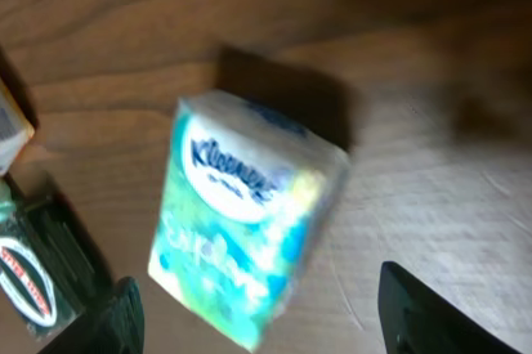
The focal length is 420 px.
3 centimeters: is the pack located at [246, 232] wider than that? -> yes
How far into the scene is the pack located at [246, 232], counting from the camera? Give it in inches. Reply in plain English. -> The pack located at [246, 232] lies at roughly 4.7 inches from the camera.
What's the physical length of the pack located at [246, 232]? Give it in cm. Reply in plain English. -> Lengthwise, the pack located at [246, 232] comes in at around 7.4 centimeters.
